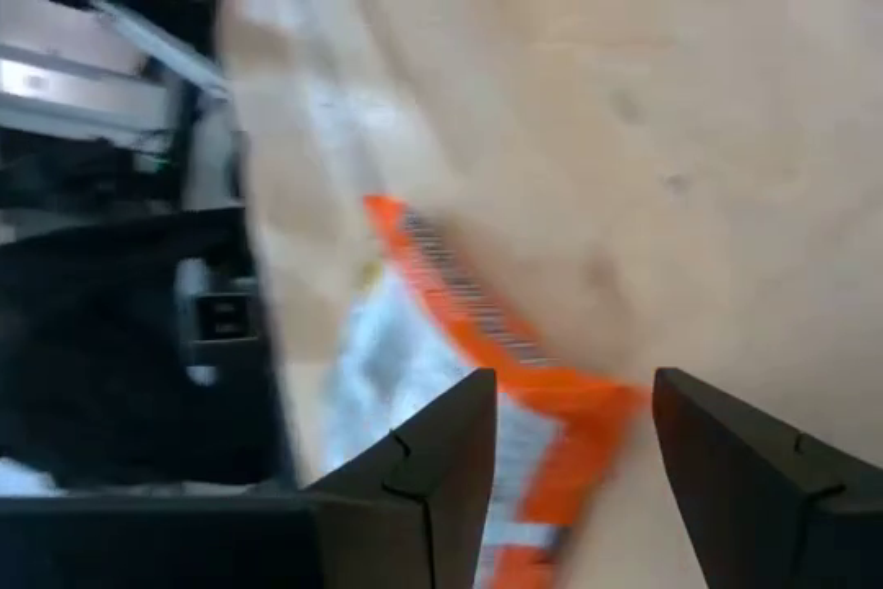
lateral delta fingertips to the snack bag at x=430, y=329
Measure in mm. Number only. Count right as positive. -36
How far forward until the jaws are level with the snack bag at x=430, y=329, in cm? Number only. 3.9
